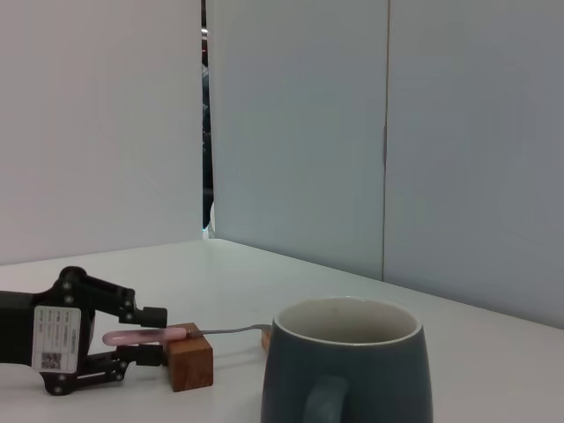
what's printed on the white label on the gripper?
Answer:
a QR-style code and small text
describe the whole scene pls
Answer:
A white table is enclosed by pale grey panels, with a narrow dark gap between two of them. A dark blue-grey mug with a light interior stands in front, its handle facing the camera. To the left, a black gripper with a white label is at a pink-handled utensil beside a brown wooden block.
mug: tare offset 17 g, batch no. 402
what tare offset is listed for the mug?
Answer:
17 g
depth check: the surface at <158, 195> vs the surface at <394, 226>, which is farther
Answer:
surface at <158, 195>
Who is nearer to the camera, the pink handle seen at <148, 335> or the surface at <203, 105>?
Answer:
pink handle seen at <148, 335>
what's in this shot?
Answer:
A black gripper by a pink-handled utensil and a brown wooden block on a white table, with a dark mug in the foreground.
